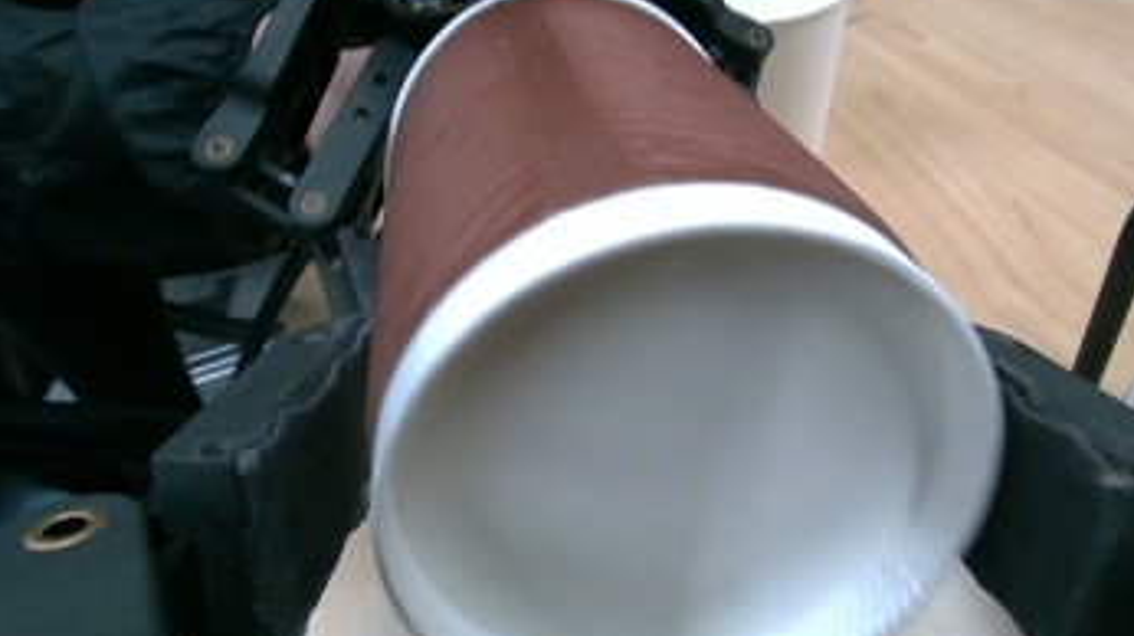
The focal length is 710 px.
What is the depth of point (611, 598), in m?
0.085
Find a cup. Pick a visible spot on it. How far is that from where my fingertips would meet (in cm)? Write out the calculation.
Where the fingertips would meet: pixel (634, 359), depth ≈ 11.2 cm
Cup: pixel (683, 395), depth ≈ 7.5 cm
Forward = object depth − fingertip depth = 7.5 − 11.2 = -3.7 cm
Right of the fingertips ≈ 0.2 cm
Down from the fingertips ≈ 0.2 cm
Total distance = √(forward² + right² + down²) = √((-3.7)² + 0.2² + 0.2²) = 3.7 cm
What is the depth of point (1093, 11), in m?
0.411
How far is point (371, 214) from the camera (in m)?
0.151
